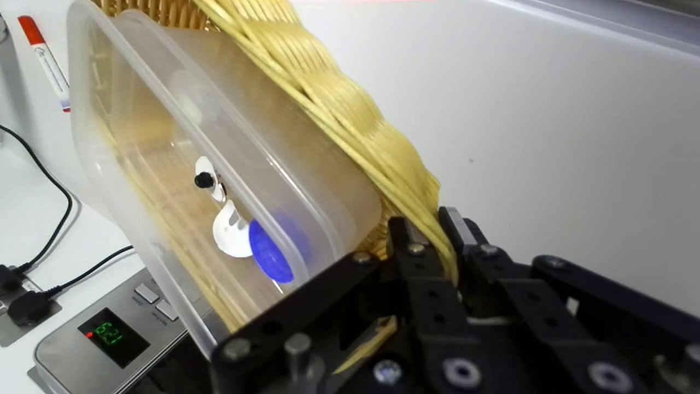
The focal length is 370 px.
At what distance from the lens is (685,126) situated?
9.23 inches

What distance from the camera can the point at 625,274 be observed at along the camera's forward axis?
11.61 inches

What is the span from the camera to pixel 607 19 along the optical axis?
237mm

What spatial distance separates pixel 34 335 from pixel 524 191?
733 mm

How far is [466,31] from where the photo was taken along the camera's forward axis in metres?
0.271

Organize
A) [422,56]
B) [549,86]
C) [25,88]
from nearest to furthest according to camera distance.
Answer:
[549,86], [422,56], [25,88]

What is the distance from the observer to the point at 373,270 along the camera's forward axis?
0.392 ft

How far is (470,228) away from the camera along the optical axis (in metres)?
0.150

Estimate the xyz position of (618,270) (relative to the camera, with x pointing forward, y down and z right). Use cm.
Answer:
(29.6, 5.8, 21.6)

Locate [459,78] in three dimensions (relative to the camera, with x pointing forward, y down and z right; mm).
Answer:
(289, -91, 89)

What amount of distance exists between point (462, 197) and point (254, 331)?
27.8cm

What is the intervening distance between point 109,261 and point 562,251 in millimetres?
741

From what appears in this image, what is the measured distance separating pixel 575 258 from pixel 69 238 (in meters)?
0.847

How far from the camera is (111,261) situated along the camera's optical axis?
706 millimetres

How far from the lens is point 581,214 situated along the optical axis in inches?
11.47

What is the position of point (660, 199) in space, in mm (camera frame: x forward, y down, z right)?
(260, 2, 219)

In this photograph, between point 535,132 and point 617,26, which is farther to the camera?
point 535,132

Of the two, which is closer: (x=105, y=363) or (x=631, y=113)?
(x=631, y=113)

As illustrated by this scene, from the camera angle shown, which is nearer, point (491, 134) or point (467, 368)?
point (467, 368)

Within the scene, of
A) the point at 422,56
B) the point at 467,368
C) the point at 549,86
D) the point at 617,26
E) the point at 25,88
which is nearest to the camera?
the point at 467,368

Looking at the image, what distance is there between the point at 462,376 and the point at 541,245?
28.9cm

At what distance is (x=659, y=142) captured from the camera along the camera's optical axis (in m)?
0.245

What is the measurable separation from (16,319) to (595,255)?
793 mm
